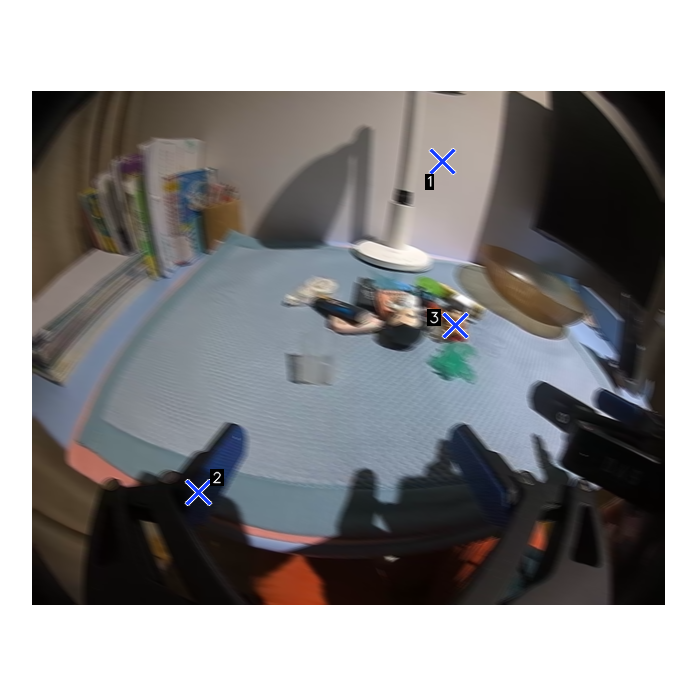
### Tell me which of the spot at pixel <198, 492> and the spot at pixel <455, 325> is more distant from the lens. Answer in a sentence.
In terms of distance to the camera, between the spot at pixel <198, 492> and the spot at pixel <455, 325> the larger belongs to the spot at pixel <455, 325>.

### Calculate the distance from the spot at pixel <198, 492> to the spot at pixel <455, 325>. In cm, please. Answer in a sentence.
The estimated distance from the spot at pixel <455, 325> to the spot at pixel <198, 492> is 28.8 cm.

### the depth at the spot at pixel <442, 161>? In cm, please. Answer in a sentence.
In this image, the depth of the spot at pixel <442, 161> is roughly 38.5 cm.

